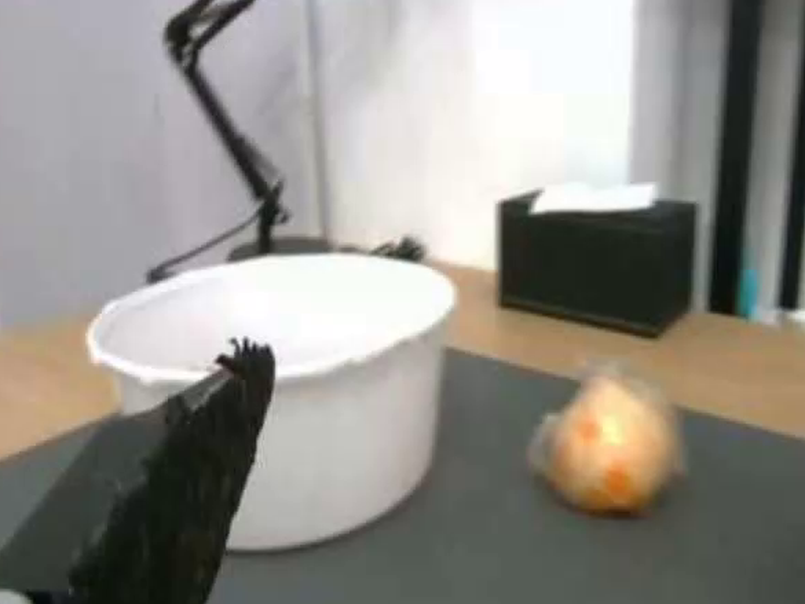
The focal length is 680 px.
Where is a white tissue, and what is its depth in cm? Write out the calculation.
Pixel: (569, 194)
Edge pixels: (535, 199), (655, 196)
Span in pixels = √((655 − 535)² + (199 − 196)²) = 120 px
Physical span ≈ 12.9 cm
Depth = focal length × physical span / span in pixels = 680 × 12.9 / 120 = 73.1 cm
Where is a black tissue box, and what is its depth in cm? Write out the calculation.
Pixel: (606, 270)
Edge pixels: (498, 259), (692, 270)
Span in pixels = √((692 − 498)² + (270 − 259)²) = 194 px
Physical span ≈ 21.4 cm
Depth = focal length × physical span / span in pixels = 680 × 21.4 / 194 = 75.0 cm
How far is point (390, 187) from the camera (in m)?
1.01
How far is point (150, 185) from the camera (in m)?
1.11
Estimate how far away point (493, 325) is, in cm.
75.1
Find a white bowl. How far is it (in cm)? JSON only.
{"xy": [348, 325], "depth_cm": 54.6}
